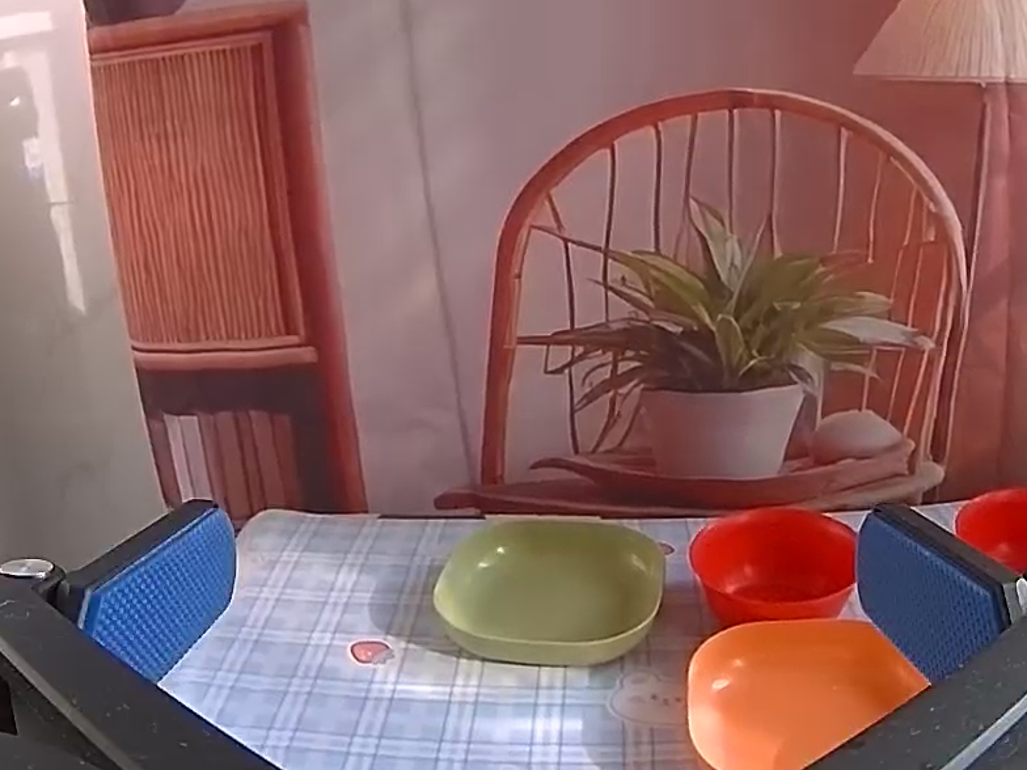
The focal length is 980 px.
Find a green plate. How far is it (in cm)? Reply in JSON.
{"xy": [533, 589], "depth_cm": 67.2}
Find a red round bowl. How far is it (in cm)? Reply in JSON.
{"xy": [766, 566], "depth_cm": 65.3}
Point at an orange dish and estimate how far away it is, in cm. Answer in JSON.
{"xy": [781, 696], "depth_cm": 54.2}
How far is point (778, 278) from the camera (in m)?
0.82
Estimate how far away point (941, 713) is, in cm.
7.0
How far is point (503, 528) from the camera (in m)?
0.71
